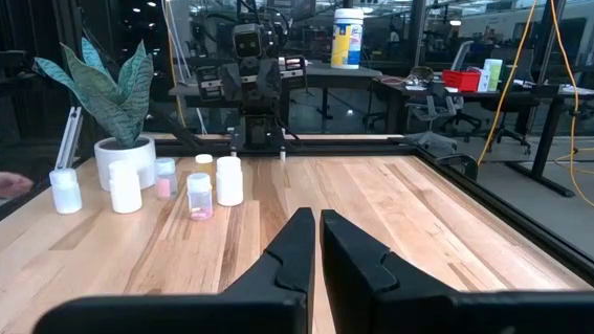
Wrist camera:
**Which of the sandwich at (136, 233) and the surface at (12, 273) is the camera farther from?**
There isn't a sandwich in this view.

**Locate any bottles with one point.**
(125, 188)

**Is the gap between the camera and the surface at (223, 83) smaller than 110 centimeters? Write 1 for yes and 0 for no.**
1

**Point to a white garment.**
This photo doesn't show any white garment.

